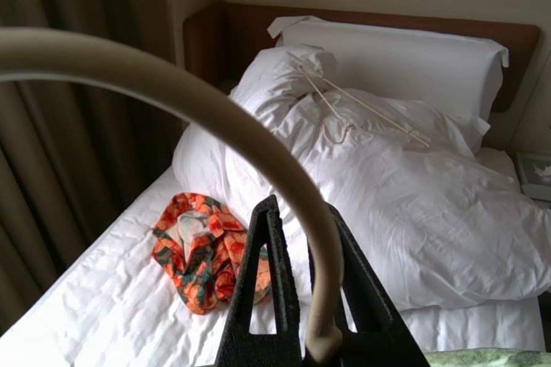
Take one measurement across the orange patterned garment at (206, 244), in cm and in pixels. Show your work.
Actual span ≈ 23.0 cm
Endpoints: (166, 272), (239, 223)
Span in the image = √((239 − 166)² + (272 − 223)²) = 88 px
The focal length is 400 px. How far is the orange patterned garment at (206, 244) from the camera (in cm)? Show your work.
Distance from the camera = focal length × actual span / span in the image = 400 × 23.0 / 88 = 104.5 cm
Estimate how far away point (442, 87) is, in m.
1.231
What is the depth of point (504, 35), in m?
1.240
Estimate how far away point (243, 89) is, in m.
1.100
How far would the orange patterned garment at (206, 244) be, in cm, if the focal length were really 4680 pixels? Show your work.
Distance from the camera = focal length × actual span / span in the image = 4680 × 23.0 / 88 = 1223.2 cm
